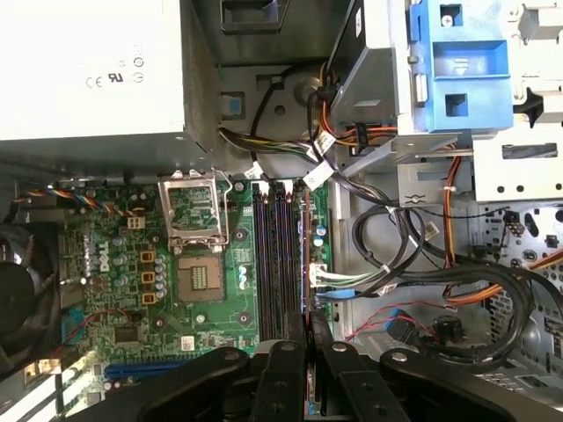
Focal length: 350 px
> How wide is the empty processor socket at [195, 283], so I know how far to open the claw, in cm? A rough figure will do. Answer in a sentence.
The width of the empty processor socket at [195, 283] is 4 cm.
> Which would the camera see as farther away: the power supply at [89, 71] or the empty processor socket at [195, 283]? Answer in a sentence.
Between the empty processor socket at [195, 283] and the power supply at [89, 71], the one that lies farther from the camera is the empty processor socket.
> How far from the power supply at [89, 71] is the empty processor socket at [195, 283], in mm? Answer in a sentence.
The estimated distance from the power supply at [89, 71] to the empty processor socket at [195, 283] is 194 mm.
